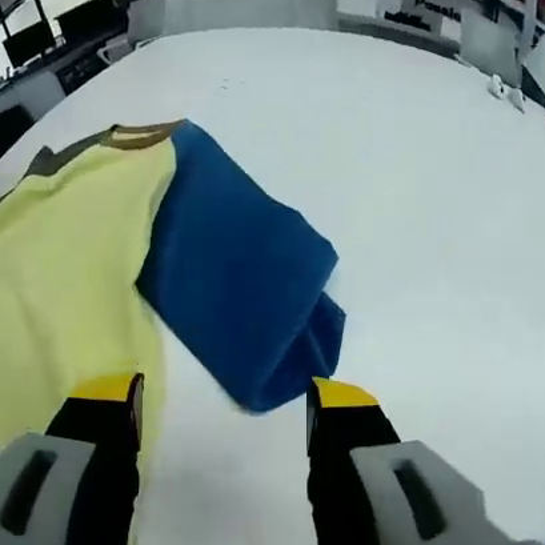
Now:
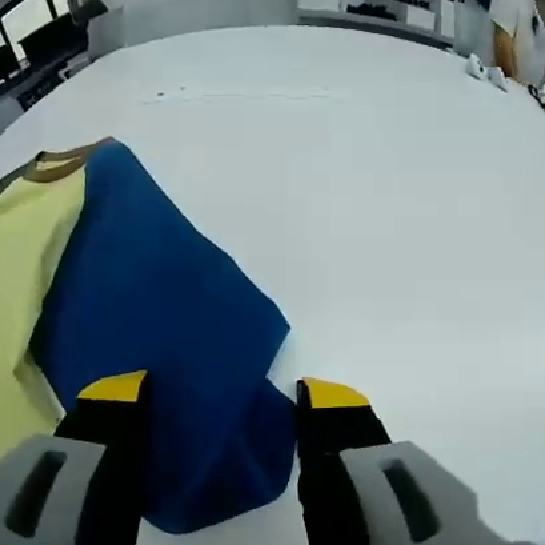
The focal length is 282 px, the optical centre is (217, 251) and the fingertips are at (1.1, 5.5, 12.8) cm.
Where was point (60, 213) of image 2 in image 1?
[159, 173]
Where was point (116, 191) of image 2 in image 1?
[201, 161]
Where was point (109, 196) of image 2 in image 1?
[195, 165]
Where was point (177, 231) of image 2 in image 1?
[255, 195]
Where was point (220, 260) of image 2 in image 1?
[291, 216]
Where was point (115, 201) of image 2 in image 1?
[201, 169]
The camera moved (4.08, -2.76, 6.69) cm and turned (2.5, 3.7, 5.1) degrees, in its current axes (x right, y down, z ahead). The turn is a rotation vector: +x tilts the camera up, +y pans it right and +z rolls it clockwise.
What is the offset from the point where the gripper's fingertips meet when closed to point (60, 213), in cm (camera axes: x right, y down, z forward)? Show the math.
In image 1: (159, 173)
Lens distortion: too large to triangulate
Depth: about 21.1 cm
Right of the camera: about -13.3 cm
Down from the camera: about -3.2 cm
From the fingertips = (right, down, depth) - fingertips = (-13.3, -3.2, 21.1) - (1.1, 5.5, 12.8) = (-14.4, -8.7, 8.3) cm
Between the fingers? no
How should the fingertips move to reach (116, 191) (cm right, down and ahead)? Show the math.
In image 1: (201, 161)
Lens distortion: too large to triangulate
Depth: about 21.2 cm
Right of the camera: about -8.1 cm
Down from the camera: about -4.8 cm
From the fingertips = (right, down, depth) - fingertips = (-8.1, -4.8, 21.2) - (1.1, 5.5, 12.8) = (-9.2, -10.3, 8.4) cm
Between the fingers? no
